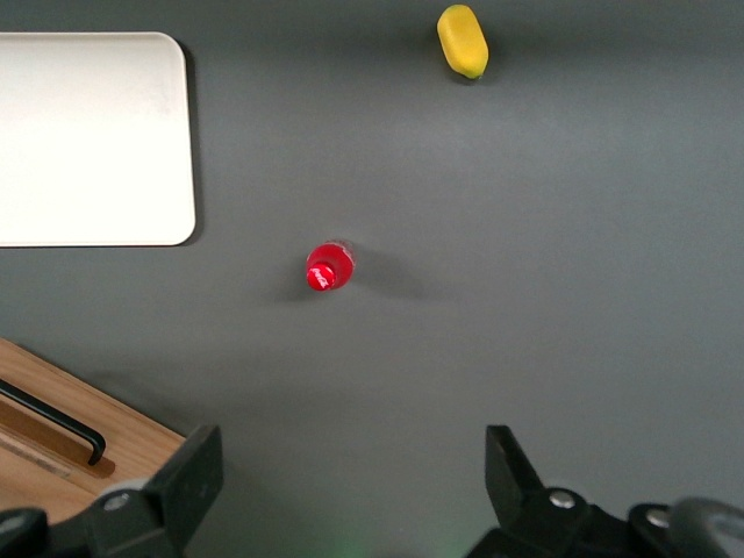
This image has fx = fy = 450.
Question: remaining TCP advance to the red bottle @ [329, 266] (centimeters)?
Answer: 29.9 centimeters

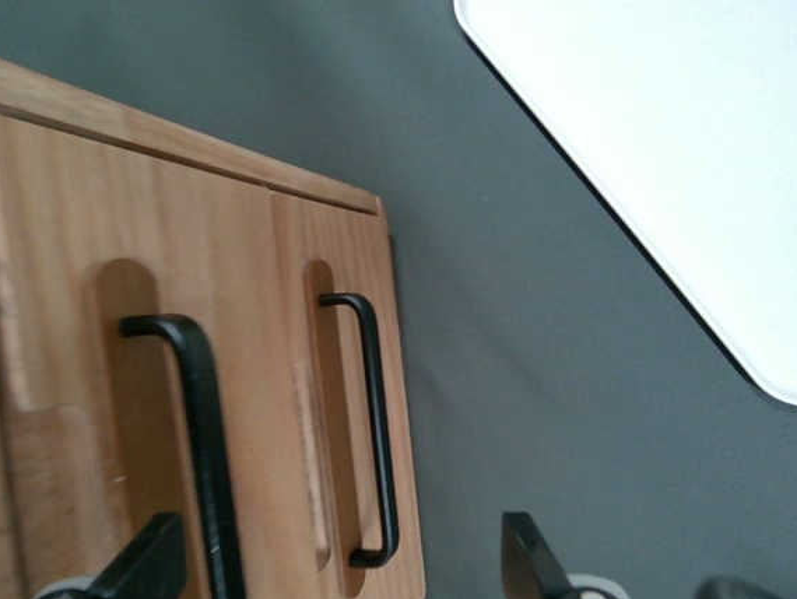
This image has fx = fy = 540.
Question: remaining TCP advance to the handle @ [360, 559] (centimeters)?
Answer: 16.7 centimeters

